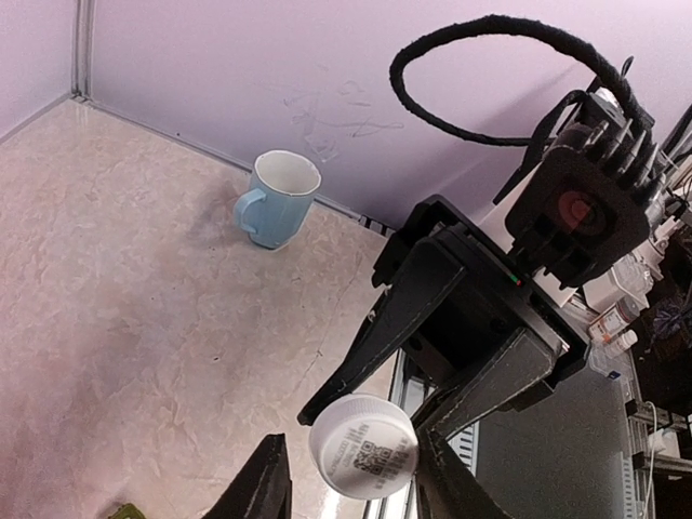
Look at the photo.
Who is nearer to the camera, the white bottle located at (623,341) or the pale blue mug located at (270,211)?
the pale blue mug
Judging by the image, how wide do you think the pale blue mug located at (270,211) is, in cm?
about 7.5 centimetres
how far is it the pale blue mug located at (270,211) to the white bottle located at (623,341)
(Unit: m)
about 0.720 metres
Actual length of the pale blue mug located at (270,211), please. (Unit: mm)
about 126 millimetres
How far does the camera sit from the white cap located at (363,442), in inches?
about 3.5 inches
